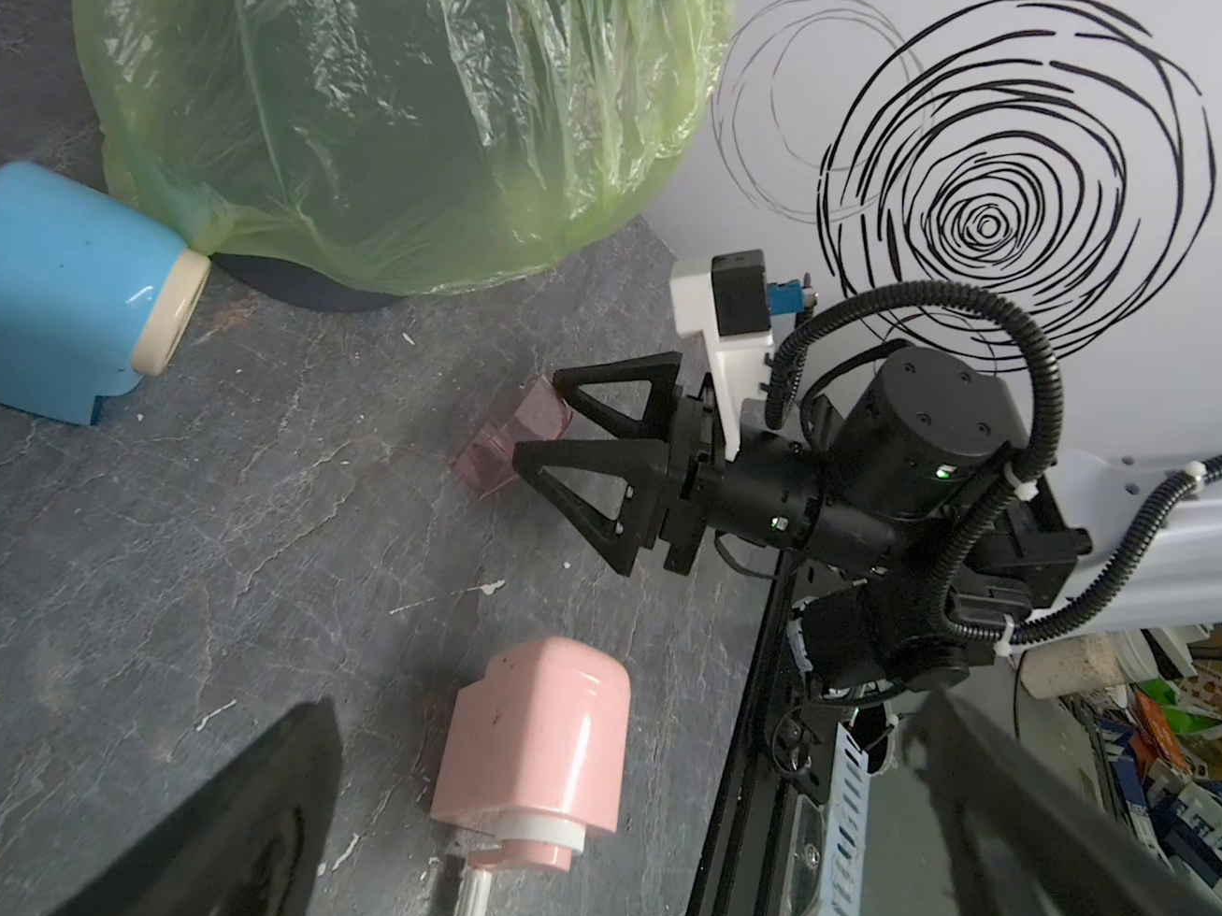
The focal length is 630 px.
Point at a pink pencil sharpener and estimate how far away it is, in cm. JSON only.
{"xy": [535, 750], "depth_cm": 24.5}
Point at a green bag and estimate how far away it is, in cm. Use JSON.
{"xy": [398, 76], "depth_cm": 19.5}
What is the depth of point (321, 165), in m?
0.204
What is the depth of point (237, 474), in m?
0.292
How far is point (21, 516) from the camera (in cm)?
23.6
